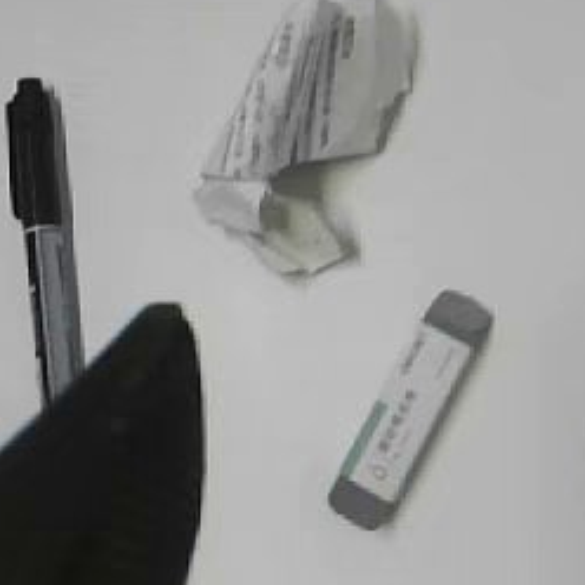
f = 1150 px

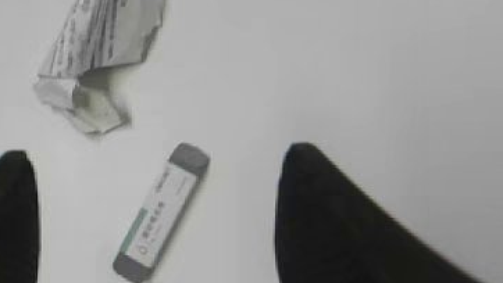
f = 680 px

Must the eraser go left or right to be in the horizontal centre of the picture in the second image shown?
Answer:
Right
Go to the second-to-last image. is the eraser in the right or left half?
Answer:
Right
